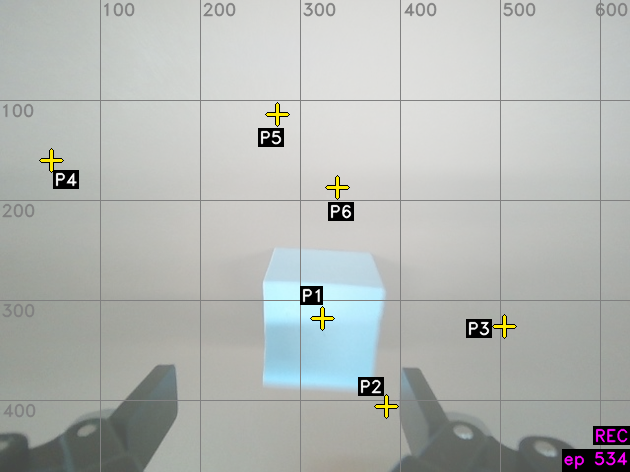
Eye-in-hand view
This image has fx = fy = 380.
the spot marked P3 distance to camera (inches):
10.2
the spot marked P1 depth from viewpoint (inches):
7.7
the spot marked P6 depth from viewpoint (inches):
9.2
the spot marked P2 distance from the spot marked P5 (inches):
8.6
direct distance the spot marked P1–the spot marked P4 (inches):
7.4
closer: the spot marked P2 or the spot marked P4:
spot marked P4
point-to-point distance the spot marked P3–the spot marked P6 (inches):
5.9
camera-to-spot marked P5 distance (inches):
8.7
